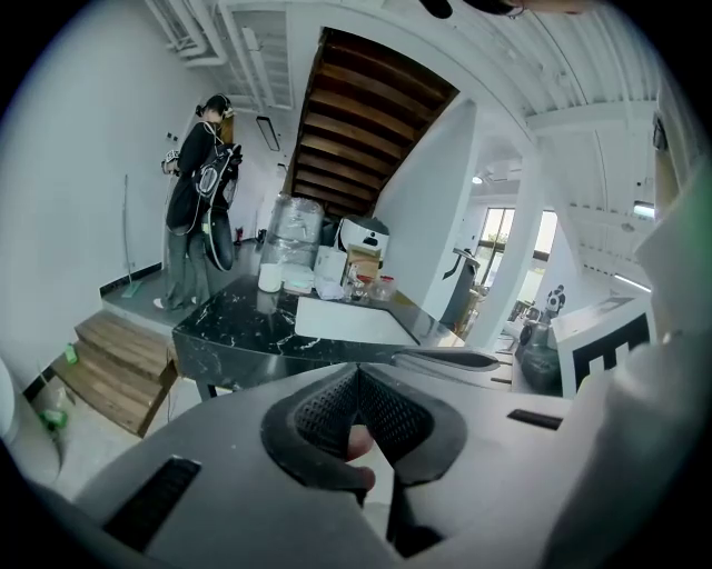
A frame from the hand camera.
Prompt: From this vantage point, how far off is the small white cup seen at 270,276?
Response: roughly 608 mm

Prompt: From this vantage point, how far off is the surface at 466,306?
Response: roughly 1861 mm

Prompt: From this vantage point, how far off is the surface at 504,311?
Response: roughly 1363 mm

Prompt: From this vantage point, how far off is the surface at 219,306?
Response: roughly 426 mm

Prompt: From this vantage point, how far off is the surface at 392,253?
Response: roughly 1869 mm

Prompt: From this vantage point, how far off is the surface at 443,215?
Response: roughly 1253 mm

